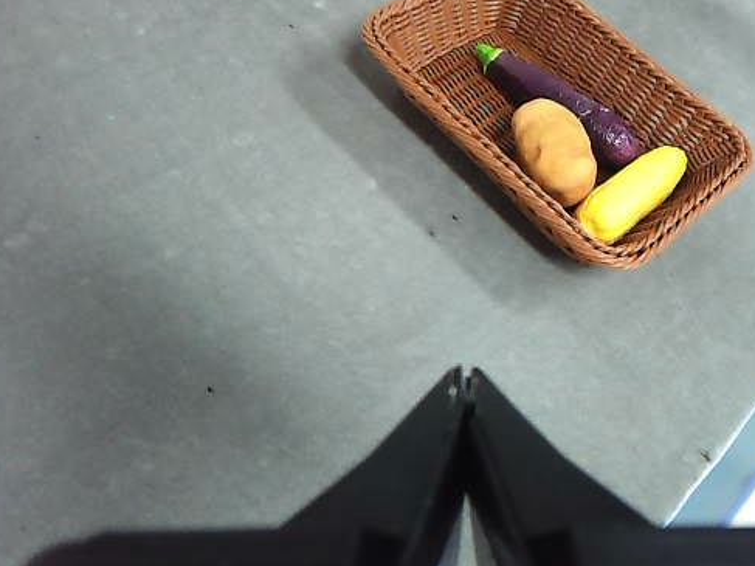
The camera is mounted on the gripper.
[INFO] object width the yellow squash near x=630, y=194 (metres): 0.039
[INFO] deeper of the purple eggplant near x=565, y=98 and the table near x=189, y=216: purple eggplant
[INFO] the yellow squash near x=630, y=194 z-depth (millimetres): 520
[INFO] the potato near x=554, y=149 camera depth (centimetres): 53.0
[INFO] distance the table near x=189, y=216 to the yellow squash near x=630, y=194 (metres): 0.320
